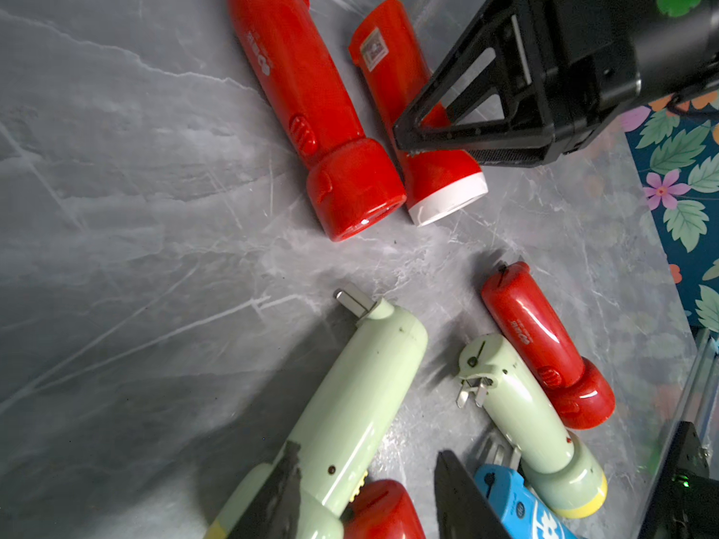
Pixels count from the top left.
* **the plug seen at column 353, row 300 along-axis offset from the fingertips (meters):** 0.09
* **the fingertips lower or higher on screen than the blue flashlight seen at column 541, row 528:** higher
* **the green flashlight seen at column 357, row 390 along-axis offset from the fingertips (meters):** 0.04
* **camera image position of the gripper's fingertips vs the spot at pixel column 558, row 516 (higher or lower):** higher
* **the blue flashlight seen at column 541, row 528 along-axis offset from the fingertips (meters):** 0.04
